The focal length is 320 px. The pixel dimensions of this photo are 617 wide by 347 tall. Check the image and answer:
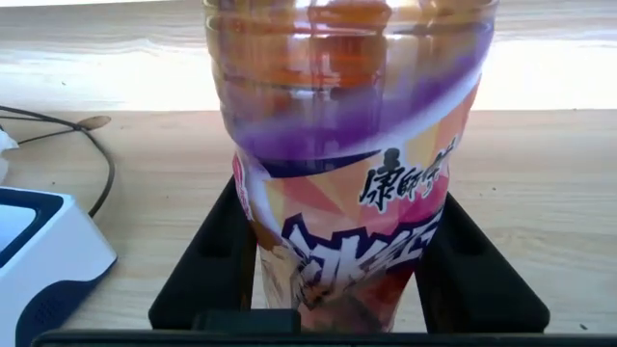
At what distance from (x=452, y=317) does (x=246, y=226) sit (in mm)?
58

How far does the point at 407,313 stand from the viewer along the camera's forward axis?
0.202 metres

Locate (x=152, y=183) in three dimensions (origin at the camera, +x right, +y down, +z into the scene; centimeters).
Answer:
(-16.2, 0.9, 33.5)

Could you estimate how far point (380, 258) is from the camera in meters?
0.081

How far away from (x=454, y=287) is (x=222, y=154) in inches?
12.87

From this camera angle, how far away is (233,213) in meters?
0.097

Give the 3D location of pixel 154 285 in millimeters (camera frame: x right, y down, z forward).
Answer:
(-111, 81, 232)

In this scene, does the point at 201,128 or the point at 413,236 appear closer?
the point at 413,236

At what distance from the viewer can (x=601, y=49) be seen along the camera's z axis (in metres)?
0.352

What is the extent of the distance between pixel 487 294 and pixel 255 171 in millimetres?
59

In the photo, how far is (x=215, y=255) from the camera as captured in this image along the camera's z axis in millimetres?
84

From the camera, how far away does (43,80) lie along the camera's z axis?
0.479 metres

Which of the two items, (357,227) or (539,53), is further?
(539,53)

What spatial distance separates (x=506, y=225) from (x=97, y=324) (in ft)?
1.010

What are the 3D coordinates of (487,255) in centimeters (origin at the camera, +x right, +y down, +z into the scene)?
(4.5, 2.0, 7.9)

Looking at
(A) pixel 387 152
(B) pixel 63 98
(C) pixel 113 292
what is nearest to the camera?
(A) pixel 387 152

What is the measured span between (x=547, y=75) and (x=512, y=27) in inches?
3.10

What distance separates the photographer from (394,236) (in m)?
0.078

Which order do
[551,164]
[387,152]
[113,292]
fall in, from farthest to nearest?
[551,164], [113,292], [387,152]

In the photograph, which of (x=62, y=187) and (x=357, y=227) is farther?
(x=62, y=187)

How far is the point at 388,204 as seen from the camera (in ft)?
0.233

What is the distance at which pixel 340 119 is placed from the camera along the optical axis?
60 millimetres

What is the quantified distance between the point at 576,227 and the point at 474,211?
0.073 m
